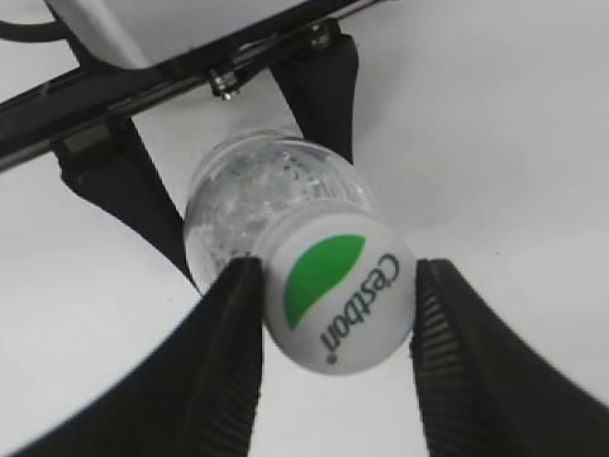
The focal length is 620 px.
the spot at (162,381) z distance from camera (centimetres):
8.2
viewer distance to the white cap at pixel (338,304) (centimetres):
11.0
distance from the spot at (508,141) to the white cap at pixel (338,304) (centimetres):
21.9
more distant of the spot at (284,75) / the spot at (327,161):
spot at (284,75)
